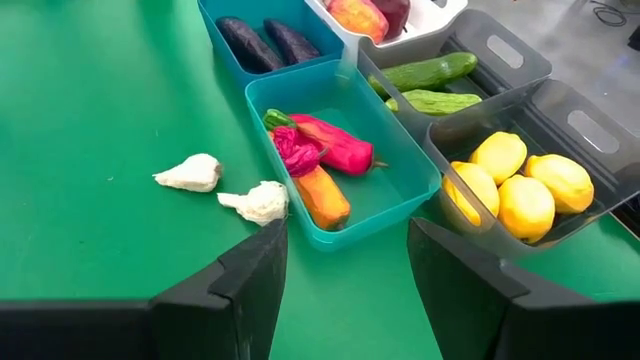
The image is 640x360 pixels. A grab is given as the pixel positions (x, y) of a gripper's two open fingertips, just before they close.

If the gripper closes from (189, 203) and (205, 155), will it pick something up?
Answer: Yes

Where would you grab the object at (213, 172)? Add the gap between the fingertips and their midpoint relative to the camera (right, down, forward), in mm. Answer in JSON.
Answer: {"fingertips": [[182, 206], [200, 151]], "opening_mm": 69, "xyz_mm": [-130, -3, 335]}

